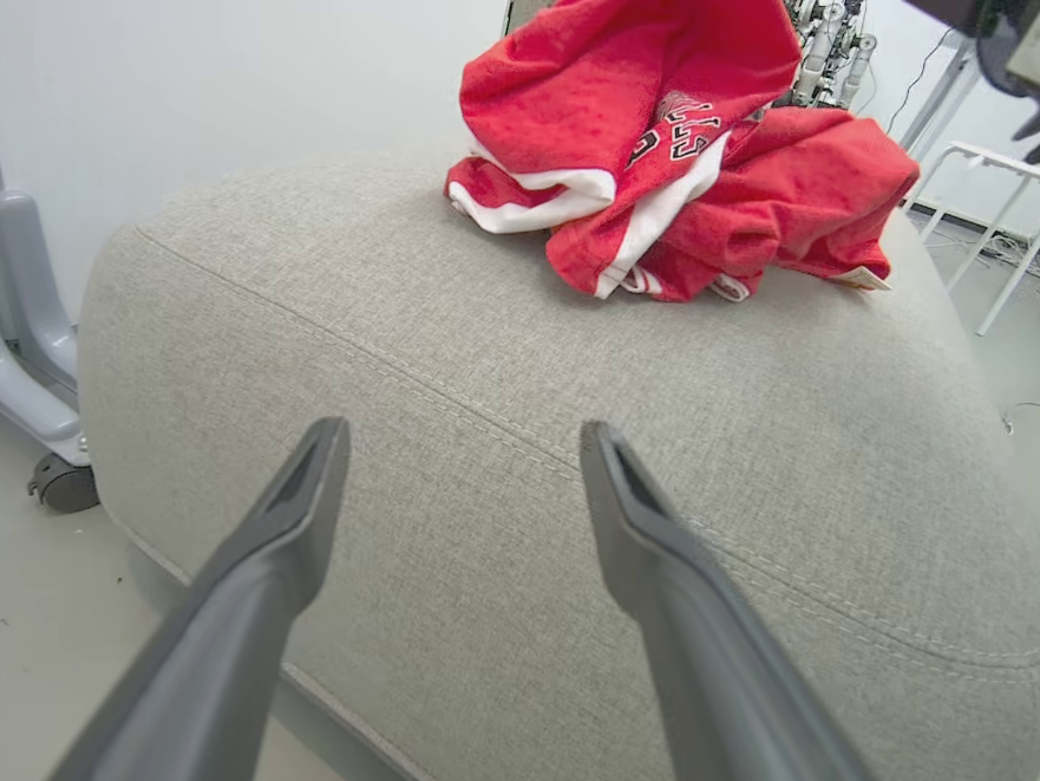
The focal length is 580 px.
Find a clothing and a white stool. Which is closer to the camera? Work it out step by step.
Clothing: pixel (617, 96), depth ≈ 27.9 cm
White stool: pixel (980, 155), depth ≈ 264.3 cm
Depths: 27.9 < 264.3
Answer: clothing
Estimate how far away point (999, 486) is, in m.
0.243
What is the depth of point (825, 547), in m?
0.207
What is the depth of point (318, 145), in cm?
87.5
